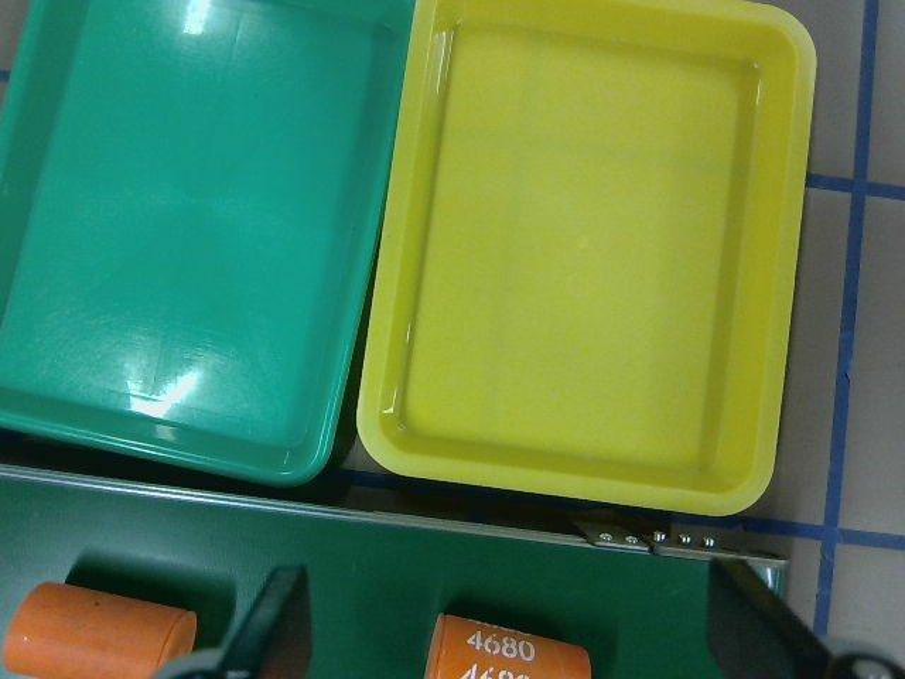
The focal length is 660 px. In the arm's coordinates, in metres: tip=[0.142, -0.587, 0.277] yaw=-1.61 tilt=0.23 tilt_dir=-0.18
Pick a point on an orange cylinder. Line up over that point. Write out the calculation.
Orange cylinder: at (71, 633)
Where the gripper would land: (464, 480)
Error right in the image ≈ -0.208 m
Error up in the image ≈ -0.069 m
Image right, in the arm's axes = (cos(yaw), sin(yaw)) = (cos(-1.61), sin(-1.61)) = (-0.039, -0.999)
Image up, in the arm's axes = (-sin(yaw), cos(yaw)) = (0.999, -0.039)
Move = error right × image right + error up × image up = -0.208 × (-0.039, -0.999) + (-0.069) × (0.999, -0.039) = (-0.061, 0.210) m
Target = tip + move = (0.142, -0.587) + (-0.061, 0.210) = (0.081, -0.377) m
Length of the move = √((-0.061)² + 0.210²) = 0.219 m
Lined up before the move (within 0.02 m)? 0.219 ≥ 0.02, so no
